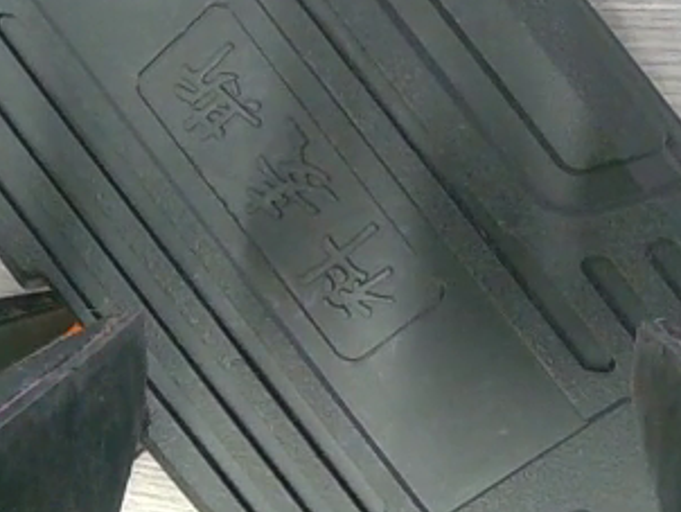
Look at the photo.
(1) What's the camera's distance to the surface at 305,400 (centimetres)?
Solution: 19.9
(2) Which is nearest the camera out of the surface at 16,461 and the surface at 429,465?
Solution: surface at 16,461
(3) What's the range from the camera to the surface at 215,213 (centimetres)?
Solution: 19.7
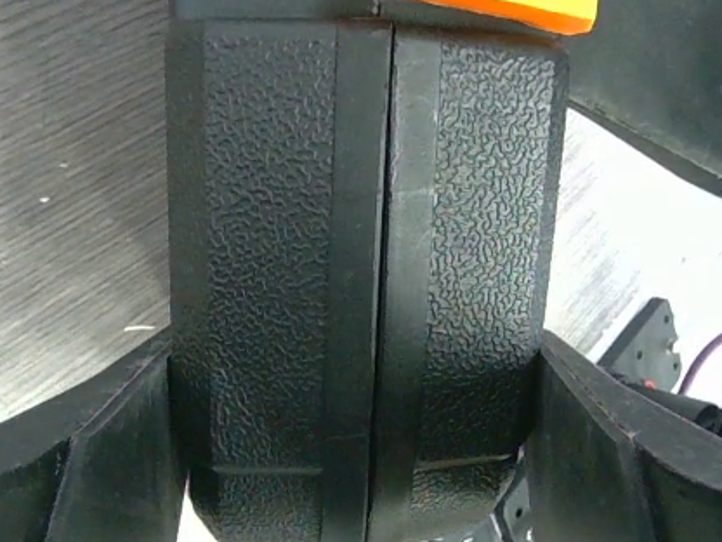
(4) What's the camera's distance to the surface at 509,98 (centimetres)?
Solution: 10.6
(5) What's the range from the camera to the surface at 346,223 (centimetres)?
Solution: 10.6
